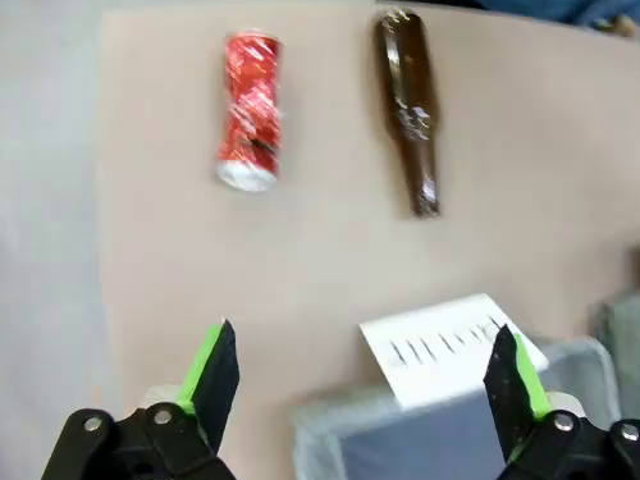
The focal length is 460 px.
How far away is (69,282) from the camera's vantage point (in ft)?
3.765

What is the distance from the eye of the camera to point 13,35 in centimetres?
116.8

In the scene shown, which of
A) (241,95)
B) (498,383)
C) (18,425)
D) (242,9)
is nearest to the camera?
(498,383)

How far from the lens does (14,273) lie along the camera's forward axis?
1.111 m

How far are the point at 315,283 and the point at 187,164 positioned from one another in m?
0.154

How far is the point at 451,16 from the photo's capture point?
45.9 cm

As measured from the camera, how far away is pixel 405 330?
15.53 inches

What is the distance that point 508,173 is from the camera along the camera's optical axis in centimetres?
45.1

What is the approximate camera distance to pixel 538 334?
17.33 inches

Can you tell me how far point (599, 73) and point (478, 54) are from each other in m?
0.189

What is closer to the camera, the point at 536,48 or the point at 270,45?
the point at 270,45

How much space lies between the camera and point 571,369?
1.275ft

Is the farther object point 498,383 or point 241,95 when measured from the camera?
point 241,95

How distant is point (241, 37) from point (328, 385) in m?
0.313

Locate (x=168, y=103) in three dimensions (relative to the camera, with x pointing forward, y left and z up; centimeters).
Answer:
(39.7, 13.9, 12.4)

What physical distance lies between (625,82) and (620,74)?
0.012 metres

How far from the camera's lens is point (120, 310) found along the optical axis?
0.373m

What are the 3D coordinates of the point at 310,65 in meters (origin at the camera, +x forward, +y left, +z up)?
(0.424, 0.010, 0.167)

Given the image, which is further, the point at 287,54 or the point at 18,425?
the point at 18,425

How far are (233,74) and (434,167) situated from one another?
193mm

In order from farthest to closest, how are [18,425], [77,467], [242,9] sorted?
1. [18,425]
2. [242,9]
3. [77,467]

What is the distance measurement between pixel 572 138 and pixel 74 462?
545 mm

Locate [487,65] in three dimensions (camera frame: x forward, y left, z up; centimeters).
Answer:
(46.0, -18.2, 19.0)
